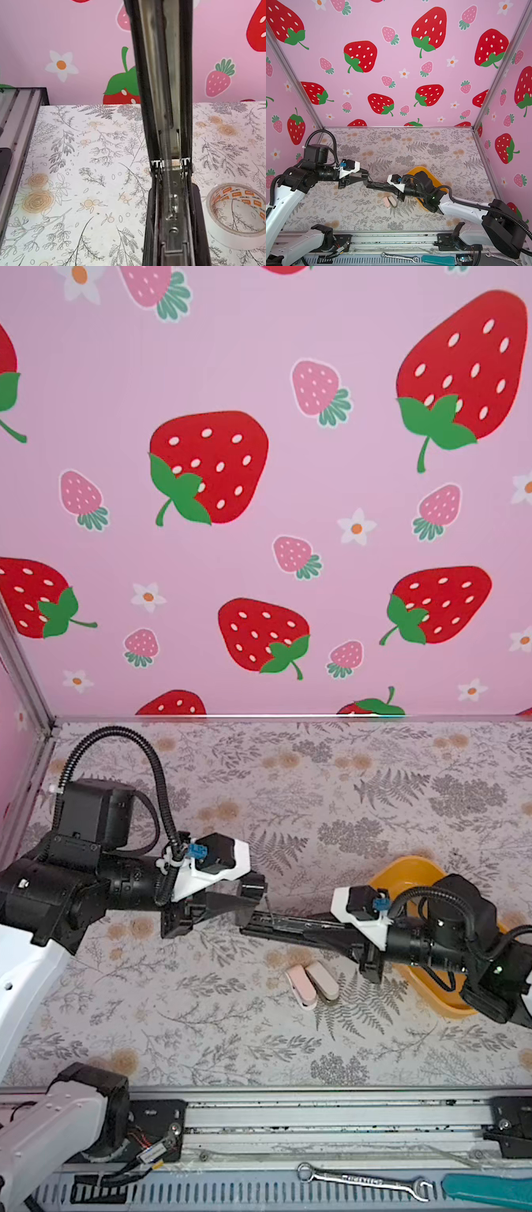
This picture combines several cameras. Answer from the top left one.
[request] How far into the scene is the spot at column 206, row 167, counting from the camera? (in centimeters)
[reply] Approx. 45.3 cm
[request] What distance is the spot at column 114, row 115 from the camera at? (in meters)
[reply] Approx. 0.582 m
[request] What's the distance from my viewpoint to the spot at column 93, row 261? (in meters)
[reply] Approx. 0.322 m
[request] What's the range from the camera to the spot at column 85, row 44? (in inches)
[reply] Approx. 24.5 in
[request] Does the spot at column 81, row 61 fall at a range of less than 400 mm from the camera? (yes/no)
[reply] No
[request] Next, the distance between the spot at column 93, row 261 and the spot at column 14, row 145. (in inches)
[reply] Approx. 10.1 in
